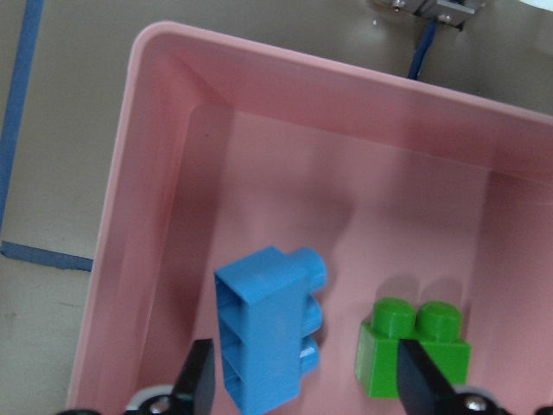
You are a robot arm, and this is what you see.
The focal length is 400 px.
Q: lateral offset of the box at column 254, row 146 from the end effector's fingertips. Best guess: 2.9 centimeters left.
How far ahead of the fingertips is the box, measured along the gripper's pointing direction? It's 11.4 centimeters.
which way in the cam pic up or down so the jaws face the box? Move up in the image.
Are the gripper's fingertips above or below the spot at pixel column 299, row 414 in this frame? In the frame, the gripper's fingertips are above the spot at pixel column 299, row 414.
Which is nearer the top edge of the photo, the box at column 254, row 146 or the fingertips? The box at column 254, row 146 is nearer the top of the photo than the fingertips.
